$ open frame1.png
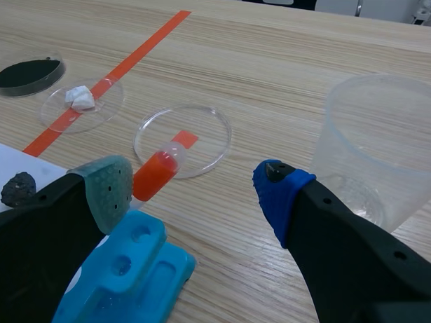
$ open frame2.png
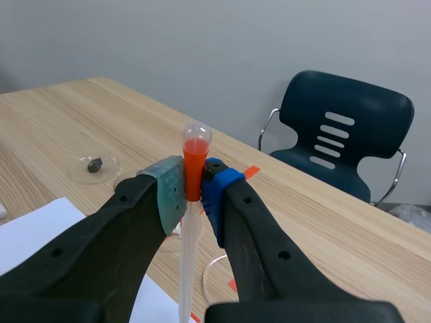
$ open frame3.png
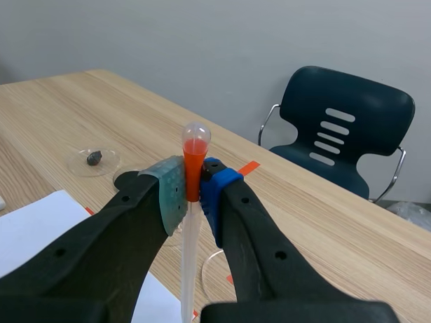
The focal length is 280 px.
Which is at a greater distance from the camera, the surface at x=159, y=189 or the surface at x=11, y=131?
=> surface at x=11, y=131
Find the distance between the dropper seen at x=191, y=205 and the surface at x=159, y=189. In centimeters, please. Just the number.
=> 3.1
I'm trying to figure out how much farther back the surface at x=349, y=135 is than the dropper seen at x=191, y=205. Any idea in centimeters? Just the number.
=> 91.9
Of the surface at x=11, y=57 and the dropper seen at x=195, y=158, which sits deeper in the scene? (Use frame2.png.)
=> surface at x=11, y=57
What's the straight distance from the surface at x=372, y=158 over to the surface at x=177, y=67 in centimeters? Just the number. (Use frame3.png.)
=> 95.3
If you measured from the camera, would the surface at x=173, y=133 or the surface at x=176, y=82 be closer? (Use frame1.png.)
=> surface at x=173, y=133
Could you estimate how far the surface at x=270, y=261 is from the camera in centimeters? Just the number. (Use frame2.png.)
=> 6.2
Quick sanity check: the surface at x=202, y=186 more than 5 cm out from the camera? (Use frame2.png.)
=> yes
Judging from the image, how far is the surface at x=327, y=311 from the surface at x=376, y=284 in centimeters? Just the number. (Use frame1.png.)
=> 2.9
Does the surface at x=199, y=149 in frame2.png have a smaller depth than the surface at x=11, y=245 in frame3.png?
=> yes
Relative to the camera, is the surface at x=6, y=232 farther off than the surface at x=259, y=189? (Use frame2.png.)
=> no
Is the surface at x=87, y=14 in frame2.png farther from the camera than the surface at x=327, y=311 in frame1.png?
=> yes
